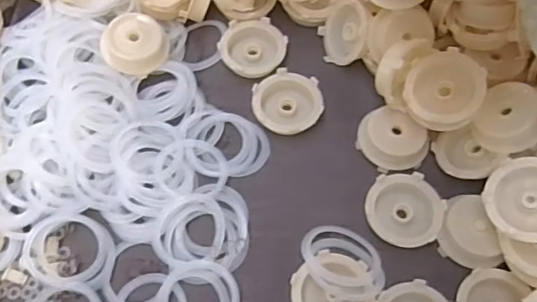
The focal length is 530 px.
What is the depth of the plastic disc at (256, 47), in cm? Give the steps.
Opposite edges: (216, 45), (287, 45)
Actual span ≈ 6.0 cm
Apparent span = 287 − 216 = 71 px
Distance from the camera = focal length × actual span ÷ apparent span = 530 × 6.0 ÷ 71 = 44.8 cm
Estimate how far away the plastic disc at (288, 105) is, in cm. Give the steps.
Opposite edges: (251, 102), (324, 102)
Actual span ≈ 5.8 cm
Apparent span = 324 − 251 = 73 px
Distance from the camera = focal length × actual span ÷ apparent span = 530 × 5.8 ÷ 73 = 42.1 cm
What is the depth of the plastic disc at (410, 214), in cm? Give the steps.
Opposite edges: (364, 208), (446, 208)
Actual span ≈ 5.9 cm
Apparent span = 446 − 364 = 82 px
Distance from the camera = focal length × actual span ÷ apparent span = 530 × 5.9 ÷ 82 = 38.1 cm
